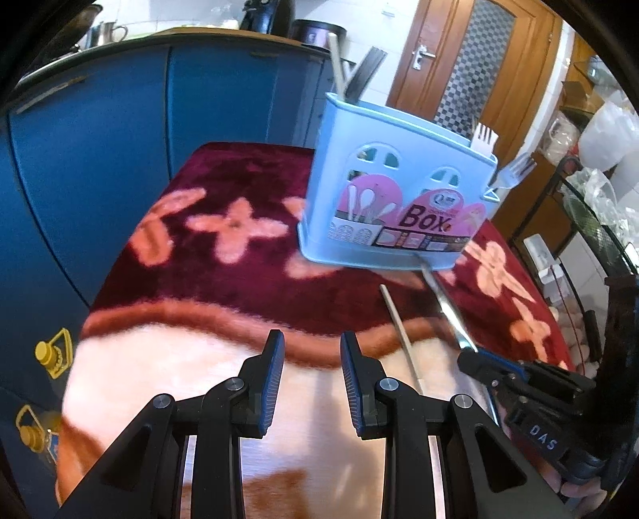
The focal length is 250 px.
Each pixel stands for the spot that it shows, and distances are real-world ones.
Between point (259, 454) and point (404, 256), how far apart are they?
21.0 cm

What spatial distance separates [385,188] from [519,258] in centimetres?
46.9

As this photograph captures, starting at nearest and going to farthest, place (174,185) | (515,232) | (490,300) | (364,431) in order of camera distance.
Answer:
1. (364,431)
2. (490,300)
3. (174,185)
4. (515,232)

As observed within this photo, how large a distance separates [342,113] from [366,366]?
5.76 inches

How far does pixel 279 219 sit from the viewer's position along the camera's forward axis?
0.259 meters

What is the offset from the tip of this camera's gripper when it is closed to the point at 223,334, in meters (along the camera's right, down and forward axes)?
(-0.060, 0.006, 0.021)

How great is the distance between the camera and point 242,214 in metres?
0.252

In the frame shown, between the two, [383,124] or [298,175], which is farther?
[298,175]

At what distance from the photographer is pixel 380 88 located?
3.783 ft

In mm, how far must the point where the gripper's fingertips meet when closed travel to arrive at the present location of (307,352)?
33

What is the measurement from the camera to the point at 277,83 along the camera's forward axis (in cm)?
71.8

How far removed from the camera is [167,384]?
119 mm

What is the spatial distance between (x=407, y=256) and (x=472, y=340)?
0.346 feet

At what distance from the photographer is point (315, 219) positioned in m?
0.204

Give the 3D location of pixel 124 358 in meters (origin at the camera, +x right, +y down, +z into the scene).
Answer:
(-0.125, 0.056, 0.119)

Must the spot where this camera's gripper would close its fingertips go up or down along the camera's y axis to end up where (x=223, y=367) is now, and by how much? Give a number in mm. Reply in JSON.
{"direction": "down", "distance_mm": 24}

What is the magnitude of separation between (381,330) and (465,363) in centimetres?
7.3

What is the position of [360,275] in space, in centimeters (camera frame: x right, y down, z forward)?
(4.1, 0.2, 22.4)

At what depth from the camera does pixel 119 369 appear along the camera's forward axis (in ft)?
0.372

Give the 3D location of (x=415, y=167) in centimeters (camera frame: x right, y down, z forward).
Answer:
(7.4, -7.8, 15.9)

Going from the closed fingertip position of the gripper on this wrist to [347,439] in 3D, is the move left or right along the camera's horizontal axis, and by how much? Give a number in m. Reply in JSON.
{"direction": "right", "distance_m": 0.020}

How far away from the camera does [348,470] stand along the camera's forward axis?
0.108 meters

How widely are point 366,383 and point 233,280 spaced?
141mm

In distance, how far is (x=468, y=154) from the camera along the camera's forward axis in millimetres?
149

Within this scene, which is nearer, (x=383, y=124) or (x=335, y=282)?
(x=383, y=124)

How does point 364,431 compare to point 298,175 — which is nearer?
point 364,431

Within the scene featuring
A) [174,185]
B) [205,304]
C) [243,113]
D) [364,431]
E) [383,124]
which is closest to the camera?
[364,431]
